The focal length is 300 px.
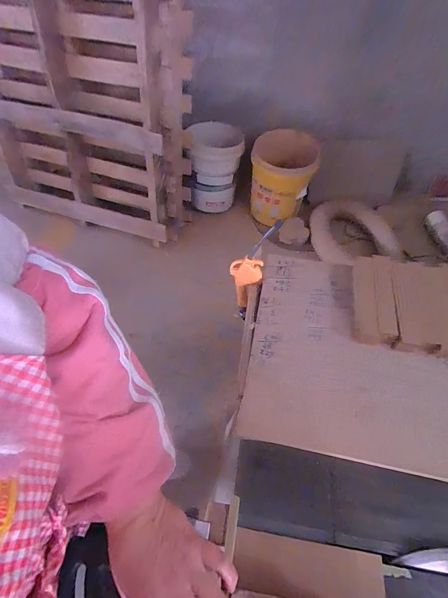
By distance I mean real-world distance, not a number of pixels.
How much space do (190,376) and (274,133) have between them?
50.64 inches

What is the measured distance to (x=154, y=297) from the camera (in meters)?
1.579

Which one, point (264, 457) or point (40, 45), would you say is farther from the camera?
point (40, 45)

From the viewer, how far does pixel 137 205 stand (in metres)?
1.606

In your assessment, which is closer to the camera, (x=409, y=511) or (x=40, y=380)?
(x=40, y=380)

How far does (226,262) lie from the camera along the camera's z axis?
164.2 centimetres

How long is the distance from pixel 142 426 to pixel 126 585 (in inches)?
5.40

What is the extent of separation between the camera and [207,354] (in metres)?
1.360

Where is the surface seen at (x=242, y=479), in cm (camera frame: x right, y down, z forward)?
(2.3, 22.7, 38.3)

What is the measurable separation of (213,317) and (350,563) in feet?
3.878

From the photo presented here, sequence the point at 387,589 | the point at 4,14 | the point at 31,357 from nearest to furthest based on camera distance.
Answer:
the point at 31,357 → the point at 387,589 → the point at 4,14

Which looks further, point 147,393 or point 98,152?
point 98,152

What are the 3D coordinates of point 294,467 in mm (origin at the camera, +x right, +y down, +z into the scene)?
(90, 217, 390)

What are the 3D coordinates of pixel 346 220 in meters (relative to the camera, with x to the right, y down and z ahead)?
(0.669, -0.428, 1.663)

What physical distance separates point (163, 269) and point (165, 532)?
4.639ft

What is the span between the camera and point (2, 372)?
7.54 inches

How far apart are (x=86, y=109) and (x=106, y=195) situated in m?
0.398

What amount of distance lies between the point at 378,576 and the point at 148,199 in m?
1.590

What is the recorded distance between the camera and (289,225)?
1579 mm

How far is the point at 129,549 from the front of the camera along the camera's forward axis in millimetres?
288

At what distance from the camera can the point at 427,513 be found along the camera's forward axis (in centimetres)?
35.6

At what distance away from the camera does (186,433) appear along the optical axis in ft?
3.682

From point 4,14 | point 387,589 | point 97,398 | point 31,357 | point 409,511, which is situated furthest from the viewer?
point 4,14
